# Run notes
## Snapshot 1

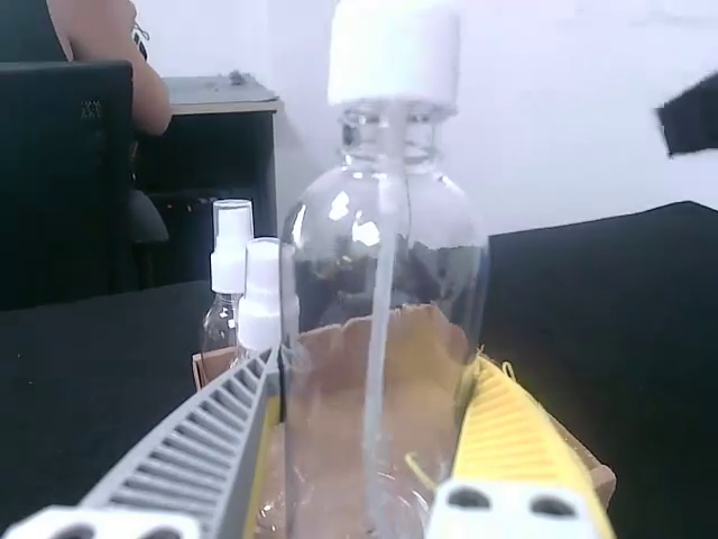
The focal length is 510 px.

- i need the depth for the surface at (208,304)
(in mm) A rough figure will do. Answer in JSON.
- {"value_mm": 468}
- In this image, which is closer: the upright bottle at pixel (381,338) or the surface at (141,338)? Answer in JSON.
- {"value": "upright bottle at pixel (381,338)"}
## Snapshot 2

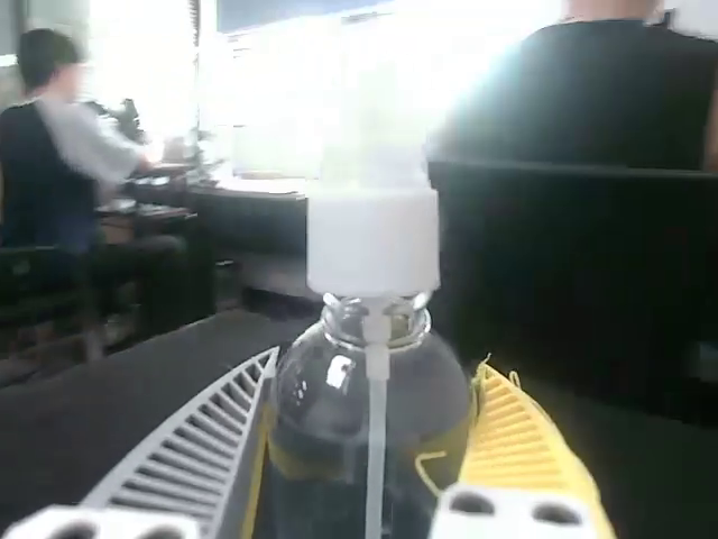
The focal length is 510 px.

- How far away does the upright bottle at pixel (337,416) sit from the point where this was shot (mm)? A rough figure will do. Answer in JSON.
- {"value_mm": 101}
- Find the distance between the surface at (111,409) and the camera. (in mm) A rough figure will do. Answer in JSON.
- {"value_mm": 401}
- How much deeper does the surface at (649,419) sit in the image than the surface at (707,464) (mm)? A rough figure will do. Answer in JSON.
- {"value_mm": 59}
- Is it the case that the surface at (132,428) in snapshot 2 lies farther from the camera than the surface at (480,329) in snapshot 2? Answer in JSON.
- {"value": false}
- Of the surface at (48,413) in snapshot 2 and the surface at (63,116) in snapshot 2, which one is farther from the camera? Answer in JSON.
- {"value": "surface at (63,116) in snapshot 2"}
